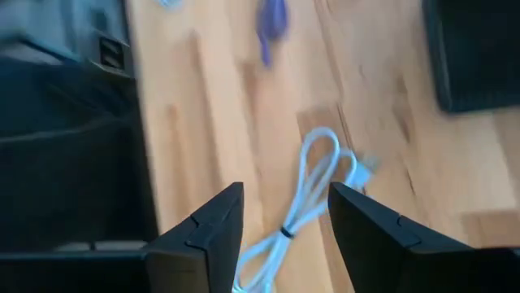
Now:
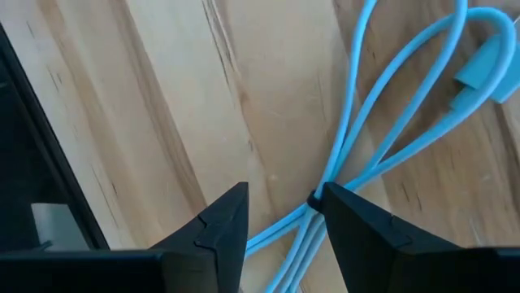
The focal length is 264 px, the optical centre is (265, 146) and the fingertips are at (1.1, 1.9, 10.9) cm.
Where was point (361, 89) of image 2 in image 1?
[308, 172]
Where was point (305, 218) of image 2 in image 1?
[278, 238]
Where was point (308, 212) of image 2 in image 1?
[280, 234]
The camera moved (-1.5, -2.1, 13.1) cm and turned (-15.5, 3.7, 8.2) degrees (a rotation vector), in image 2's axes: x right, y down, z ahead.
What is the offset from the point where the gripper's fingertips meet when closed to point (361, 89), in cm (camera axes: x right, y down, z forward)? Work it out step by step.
Same point in image 1: (308, 172)
Lens distortion: small
Without the rotation = (308, 172) rotated by (15.5, -3.7, -8.2) degrees = (289, 95)
Shift in x = 289 - 361 = -72 px
Pixels from centre = 289 - 265 = 24 px
Depth = (focal length · move right - pixels from centre · move ahead) / shift = (264 · (-1.5) - 24 · 13.1) / (-72) = (-396 - 314.4) / (-72) = -710.4 / (-72) = 9.9 cm
Right of the camera = (x - centre x) · depth / focal length = (361 - 265) · 9.9 / 264 = 3.6 cm
Down from the camera = (y - centre y) · depth / focal length = (89 - 146) · 9.9 / 264 = -2.1 cm
From the fingertips = (right, down, depth) - fingertips = (3.6, -2.1, 9.9) - (1.1, 1.9, 10.9) = (2.5, -4.0, -1.0) cm
If I closed now, would that point be between the fingertips? no
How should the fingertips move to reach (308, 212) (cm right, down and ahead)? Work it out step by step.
Same point in image 1: (280, 234)
Lens distortion: small
Without the rotation = (280, 234) rotated by (15.5, -3.7, -8.2) degrees = (269, 158)
Shift in y = 158 - 212 = -54 px
Pixels from centre = 158 - 146 = 12 px
Depth = (focal length · move down - pixels from centre · move ahead) / shift = (264 · (-2.1) - 12 · 13.1) / (-54) = (-554.4 - 157.2) / (-54) = -711.6 / (-54) = 13.2 cm
Right of the camera = (x - centre x) · depth / focal length = (308 - 265) · 13.2 / 264 = 2.1 cm
Down from the camera = (y - centre y) · depth / focal length = (212 - 146) · 13.2 / 264 = 3.3 cm
From the fingertips = (right, down, depth) - fingertips = (2.1, 3.3, 13.2) - (1.1, 1.9, 10.9) = (1.0, 1.4, 2.3) cm
If I closed now, would that point be between the fingertips? no
